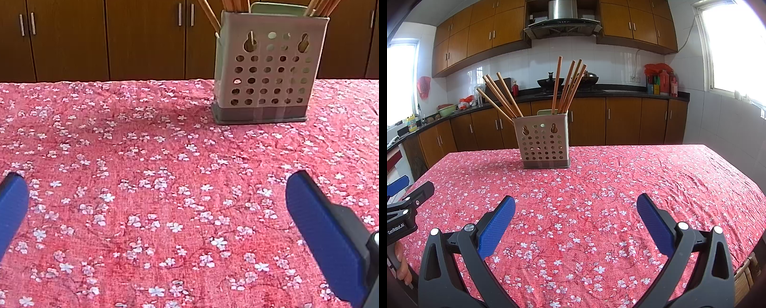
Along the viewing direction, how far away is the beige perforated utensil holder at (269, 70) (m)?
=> Roughly 0.361 meters
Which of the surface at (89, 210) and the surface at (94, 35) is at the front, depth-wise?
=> The surface at (89, 210)
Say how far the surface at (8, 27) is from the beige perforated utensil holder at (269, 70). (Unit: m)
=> Roughly 1.390 meters
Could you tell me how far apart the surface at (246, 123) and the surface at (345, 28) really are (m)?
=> Roughly 1.566 meters
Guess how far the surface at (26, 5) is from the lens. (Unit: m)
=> Roughly 1.188 meters
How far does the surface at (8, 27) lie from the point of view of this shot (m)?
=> Roughly 1.228 meters
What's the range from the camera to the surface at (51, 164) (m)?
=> Roughly 0.314 meters
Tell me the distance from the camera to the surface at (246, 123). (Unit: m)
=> Roughly 0.401 meters
